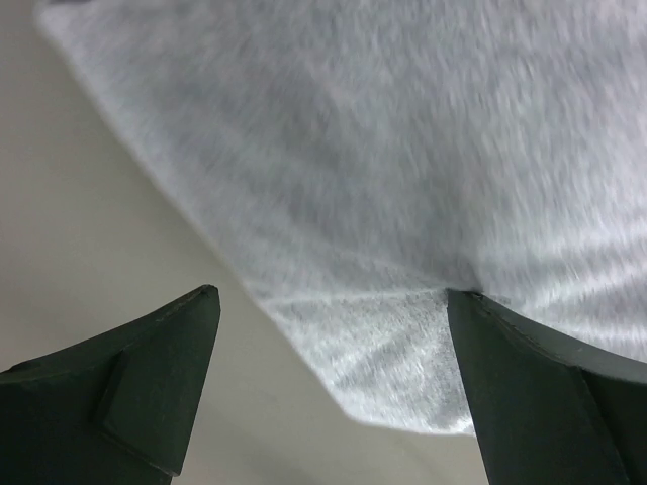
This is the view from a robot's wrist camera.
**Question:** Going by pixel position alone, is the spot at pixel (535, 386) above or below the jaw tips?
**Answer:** Below

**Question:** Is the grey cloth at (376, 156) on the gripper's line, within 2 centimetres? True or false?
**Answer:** False

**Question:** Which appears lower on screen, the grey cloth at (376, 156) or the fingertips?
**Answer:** The fingertips

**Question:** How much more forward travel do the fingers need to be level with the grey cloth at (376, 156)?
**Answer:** 20 millimetres

